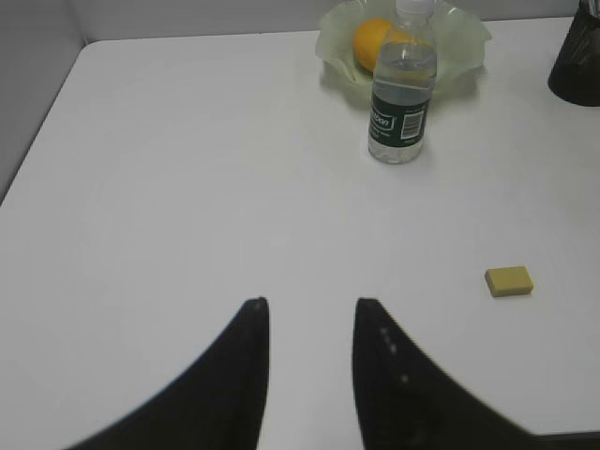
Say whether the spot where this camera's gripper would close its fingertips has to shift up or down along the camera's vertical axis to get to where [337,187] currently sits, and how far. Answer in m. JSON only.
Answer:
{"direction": "up", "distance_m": 0.058}

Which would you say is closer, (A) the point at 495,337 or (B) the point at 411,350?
(B) the point at 411,350

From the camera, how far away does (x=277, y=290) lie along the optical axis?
0.397 m

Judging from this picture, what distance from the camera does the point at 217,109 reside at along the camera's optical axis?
1.865 ft

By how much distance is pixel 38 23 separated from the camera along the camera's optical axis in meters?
0.559

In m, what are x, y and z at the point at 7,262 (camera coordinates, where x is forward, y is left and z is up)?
(0.425, 0.266, -0.049)

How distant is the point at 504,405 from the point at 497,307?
0.257 ft

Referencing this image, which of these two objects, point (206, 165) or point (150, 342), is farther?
point (206, 165)

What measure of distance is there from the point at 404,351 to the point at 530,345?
1.052 ft

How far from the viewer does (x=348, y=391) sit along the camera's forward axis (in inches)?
13.39

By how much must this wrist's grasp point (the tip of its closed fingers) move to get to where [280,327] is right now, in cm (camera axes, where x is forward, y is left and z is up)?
(25.5, 1.8, -6.1)

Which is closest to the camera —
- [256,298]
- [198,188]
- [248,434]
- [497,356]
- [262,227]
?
[248,434]

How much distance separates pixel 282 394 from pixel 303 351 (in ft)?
0.118

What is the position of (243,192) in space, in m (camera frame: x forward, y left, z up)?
(0.474, 0.058, 0.017)

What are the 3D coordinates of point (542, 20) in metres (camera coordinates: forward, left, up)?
(0.683, -0.356, 0.278)

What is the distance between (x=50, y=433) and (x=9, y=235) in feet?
0.674

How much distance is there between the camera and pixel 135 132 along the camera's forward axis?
54.2 centimetres

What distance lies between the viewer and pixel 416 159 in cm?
49.8

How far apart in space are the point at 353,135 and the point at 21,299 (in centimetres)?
36.5

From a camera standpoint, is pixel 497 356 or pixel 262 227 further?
pixel 262 227

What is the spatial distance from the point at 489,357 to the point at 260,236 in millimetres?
218

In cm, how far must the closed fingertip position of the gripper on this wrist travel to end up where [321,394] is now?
24.2

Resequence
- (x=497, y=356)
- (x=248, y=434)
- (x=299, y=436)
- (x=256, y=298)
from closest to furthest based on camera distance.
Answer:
1. (x=248, y=434)
2. (x=299, y=436)
3. (x=497, y=356)
4. (x=256, y=298)

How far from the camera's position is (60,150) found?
52.5cm

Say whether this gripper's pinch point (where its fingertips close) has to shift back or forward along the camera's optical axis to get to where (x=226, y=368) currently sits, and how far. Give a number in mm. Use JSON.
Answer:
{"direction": "back", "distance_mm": 36}

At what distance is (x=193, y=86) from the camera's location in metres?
0.601

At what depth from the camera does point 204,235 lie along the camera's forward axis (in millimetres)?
438
